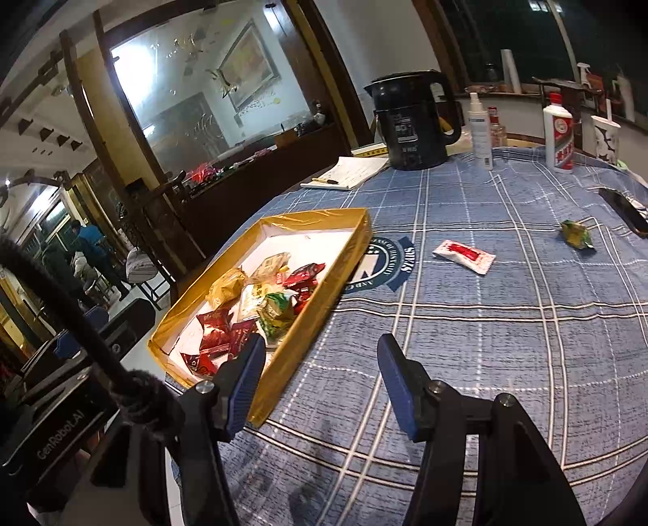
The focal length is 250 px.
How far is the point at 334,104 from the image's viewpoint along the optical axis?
1473 mm

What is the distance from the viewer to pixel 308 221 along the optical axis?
0.415m

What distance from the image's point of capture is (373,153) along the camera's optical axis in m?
0.751

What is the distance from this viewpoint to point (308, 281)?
0.306m

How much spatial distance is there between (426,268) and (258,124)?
1.589 m

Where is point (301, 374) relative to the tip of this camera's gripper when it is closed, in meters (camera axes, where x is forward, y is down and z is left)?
(0.091, 0.057, 0.019)

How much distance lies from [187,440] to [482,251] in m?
0.311

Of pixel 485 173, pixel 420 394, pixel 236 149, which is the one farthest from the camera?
pixel 236 149

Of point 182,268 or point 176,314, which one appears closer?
point 176,314

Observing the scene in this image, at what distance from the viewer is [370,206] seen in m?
0.439

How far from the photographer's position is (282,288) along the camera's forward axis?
0.998ft

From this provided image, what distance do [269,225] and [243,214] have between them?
1.025m

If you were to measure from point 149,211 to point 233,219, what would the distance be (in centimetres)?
49.9

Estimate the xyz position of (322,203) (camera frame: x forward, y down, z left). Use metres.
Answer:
(0.527, -0.151, -0.002)

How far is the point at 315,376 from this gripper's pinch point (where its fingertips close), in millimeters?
103

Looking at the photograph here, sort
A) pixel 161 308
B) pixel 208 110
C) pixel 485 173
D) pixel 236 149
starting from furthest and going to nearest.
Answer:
pixel 161 308 → pixel 236 149 → pixel 208 110 → pixel 485 173

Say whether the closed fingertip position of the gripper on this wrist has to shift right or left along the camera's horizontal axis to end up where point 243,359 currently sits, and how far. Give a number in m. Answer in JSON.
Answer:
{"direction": "left", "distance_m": 0.031}

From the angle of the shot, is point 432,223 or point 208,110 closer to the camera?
point 432,223

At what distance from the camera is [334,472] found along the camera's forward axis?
0.139 metres

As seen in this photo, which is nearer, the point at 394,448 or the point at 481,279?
the point at 394,448

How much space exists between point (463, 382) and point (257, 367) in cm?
15.8

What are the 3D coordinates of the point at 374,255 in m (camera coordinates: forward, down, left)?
(0.324, -0.023, -0.070)

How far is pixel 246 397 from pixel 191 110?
1.617 meters

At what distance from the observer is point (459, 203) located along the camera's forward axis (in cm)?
34.9

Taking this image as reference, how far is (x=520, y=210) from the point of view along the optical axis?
281 mm

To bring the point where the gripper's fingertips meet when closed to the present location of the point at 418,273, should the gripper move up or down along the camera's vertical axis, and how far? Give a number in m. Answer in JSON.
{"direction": "up", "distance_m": 0.036}

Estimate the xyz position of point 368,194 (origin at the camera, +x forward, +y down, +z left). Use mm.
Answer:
(484, -160, -96)
